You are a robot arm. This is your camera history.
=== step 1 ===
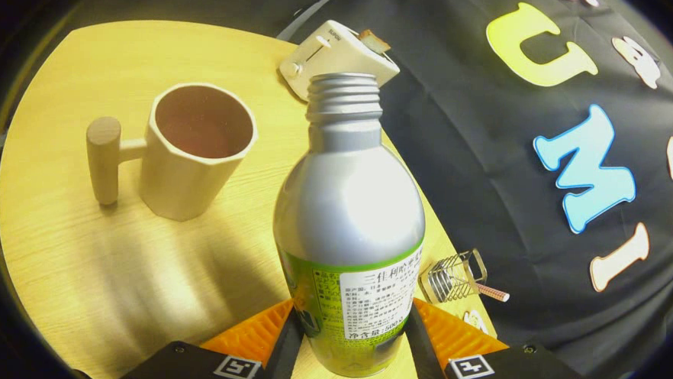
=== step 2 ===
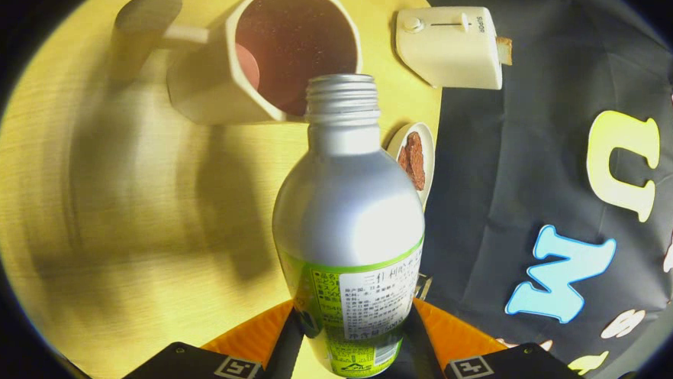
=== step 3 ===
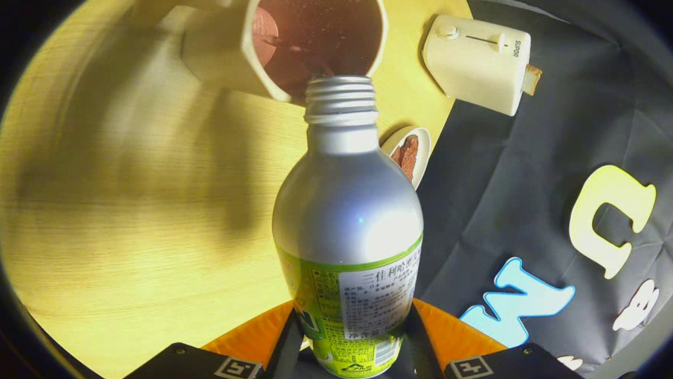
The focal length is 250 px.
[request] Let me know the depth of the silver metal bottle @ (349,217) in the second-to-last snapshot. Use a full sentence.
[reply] The camera depth at the silver metal bottle @ (349,217) in the second-to-last snapshot is 7.7 cm.
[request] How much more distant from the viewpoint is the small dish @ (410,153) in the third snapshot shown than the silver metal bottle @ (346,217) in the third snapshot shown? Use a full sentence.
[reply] The difference in camera distance, the small dish @ (410,153) in the third snapshot shown minus the silver metal bottle @ (346,217) in the third snapshot shown, is 38.0 cm.
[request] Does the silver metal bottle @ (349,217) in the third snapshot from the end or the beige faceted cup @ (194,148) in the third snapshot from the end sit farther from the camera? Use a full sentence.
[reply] Between the silver metal bottle @ (349,217) in the third snapshot from the end and the beige faceted cup @ (194,148) in the third snapshot from the end, the object deeper in the scene is the beige faceted cup.
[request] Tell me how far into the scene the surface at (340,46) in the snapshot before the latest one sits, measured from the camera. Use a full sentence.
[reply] The surface at (340,46) in the snapshot before the latest one sits 12.3 cm from the camera.
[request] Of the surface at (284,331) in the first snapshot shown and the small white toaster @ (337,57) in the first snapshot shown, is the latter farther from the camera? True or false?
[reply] true
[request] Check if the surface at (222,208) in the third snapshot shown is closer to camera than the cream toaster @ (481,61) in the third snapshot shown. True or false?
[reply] true
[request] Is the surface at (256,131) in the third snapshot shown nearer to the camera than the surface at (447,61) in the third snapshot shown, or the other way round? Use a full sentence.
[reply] Of the surface at (447,61) in the third snapshot shown and the surface at (256,131) in the third snapshot shown, the one in front from the camera's view is the surface at (256,131) in the third snapshot shown.
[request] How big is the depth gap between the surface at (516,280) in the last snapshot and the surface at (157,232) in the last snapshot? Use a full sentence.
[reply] Relative to the surface at (157,232) in the last snapshot, the surface at (516,280) in the last snapshot is further back by 30.2 cm.
